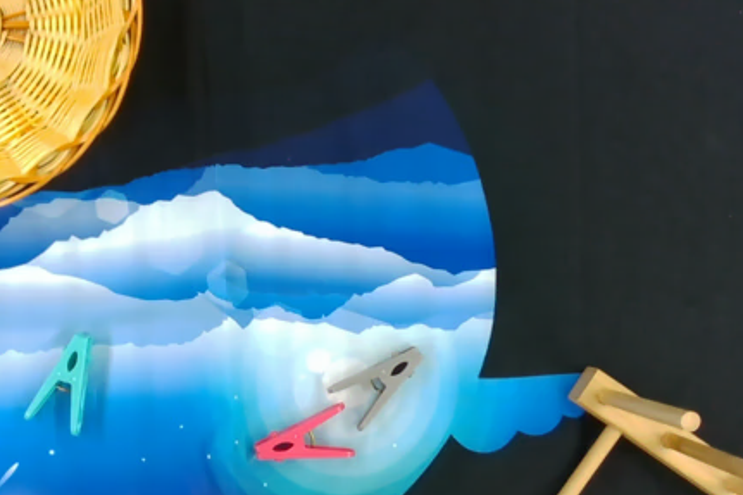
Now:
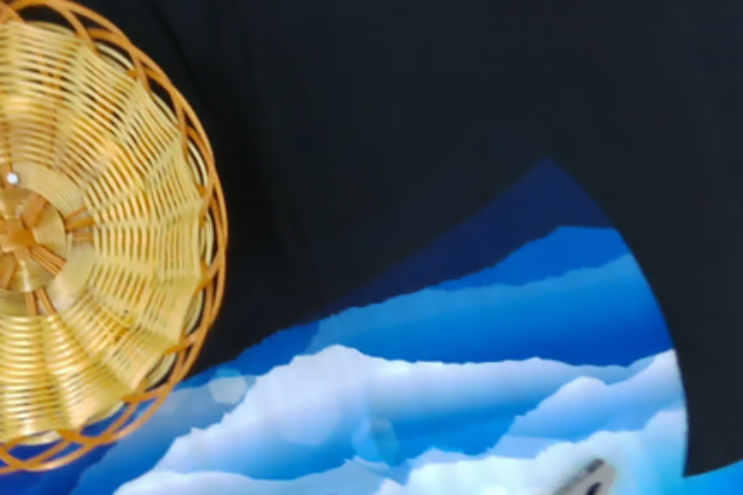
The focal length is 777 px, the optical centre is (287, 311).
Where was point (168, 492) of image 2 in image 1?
[37, 287]
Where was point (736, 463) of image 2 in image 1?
[526, 378]
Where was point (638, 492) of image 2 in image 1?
[439, 383]
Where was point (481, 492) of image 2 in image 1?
[308, 352]
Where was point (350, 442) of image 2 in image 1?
[206, 278]
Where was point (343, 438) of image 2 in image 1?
[201, 274]
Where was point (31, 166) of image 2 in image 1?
out of view
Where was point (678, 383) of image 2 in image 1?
[492, 298]
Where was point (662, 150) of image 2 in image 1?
[528, 99]
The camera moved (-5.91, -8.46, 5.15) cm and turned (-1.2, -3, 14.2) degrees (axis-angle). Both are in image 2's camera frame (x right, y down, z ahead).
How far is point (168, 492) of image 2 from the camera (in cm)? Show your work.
In image 1: (37, 287)
Lens distortion: small
Corrected for the turn = (37, 287) rotated by (1.2, 3, -14.2) degrees = (81, 328)
Disparity in y = 328 - 492 = -164 px
Pixels from centre = 328 - 311 = 17 px
Depth = (focal length · move down - pixels from centre · move ahead) / disparity = (777 · (-8.46) - 17 · 5.15) / (-164) = (-6573.42 - 87.55) / (-164) = -6660.97 / (-164) = 40.6 cm
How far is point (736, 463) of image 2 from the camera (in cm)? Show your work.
In image 1: (526, 378)
Lens distortion: small
Corrected for the turn = (526, 378) rotated by (1.2, 3, -14.2) degrees = (578, 296)
Disparity in y = 296 - 463 = -167 px
Pixels from centre = 296 - 311 = -15 px
Depth = (focal length · move down - pixels from centre · move ahead) / disparity = (777 · (-8.46) - (-15) · 5.15) / (-167) = (-6573.42 - (-77.25)) / (-167) = -6496.17 / (-167) = 38.9 cm
